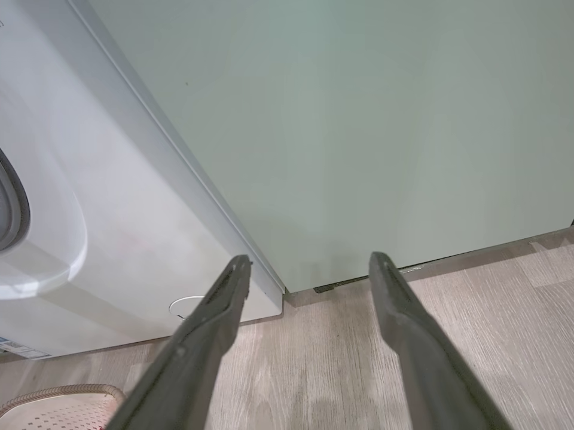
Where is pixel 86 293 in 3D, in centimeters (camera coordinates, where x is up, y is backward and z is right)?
(-11.5, -44.1, -29.3)

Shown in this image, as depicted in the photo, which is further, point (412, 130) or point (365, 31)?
point (412, 130)

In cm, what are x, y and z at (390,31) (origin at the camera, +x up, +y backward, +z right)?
(13.0, -20.0, 7.4)

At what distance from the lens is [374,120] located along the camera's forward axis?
249 mm

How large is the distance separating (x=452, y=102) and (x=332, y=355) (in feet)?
1.281

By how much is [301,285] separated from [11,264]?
40.7 cm

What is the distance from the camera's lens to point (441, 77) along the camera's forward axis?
22.2cm

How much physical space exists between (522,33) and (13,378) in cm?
106.5

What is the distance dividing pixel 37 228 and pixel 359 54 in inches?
16.17

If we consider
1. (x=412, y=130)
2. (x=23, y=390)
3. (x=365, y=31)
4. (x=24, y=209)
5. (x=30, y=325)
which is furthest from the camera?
(x=23, y=390)

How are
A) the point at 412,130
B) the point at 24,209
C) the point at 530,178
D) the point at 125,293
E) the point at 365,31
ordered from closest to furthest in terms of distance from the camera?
the point at 365,31
the point at 412,130
the point at 530,178
the point at 24,209
the point at 125,293

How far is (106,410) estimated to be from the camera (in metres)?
0.434

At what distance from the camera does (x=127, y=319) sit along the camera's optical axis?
50.3cm

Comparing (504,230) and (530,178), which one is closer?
(530,178)

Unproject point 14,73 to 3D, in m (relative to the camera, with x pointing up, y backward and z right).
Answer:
(0.101, -0.211, -0.195)

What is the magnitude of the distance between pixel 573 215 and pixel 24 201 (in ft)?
2.214

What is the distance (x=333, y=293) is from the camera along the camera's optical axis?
526 mm

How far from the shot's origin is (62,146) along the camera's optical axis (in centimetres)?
25.7

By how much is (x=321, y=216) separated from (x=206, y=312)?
26.4 cm

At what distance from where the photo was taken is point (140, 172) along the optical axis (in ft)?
0.914

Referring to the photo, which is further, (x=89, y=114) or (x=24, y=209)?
(x=24, y=209)

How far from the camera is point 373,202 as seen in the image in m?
0.320

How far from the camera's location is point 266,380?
465 mm
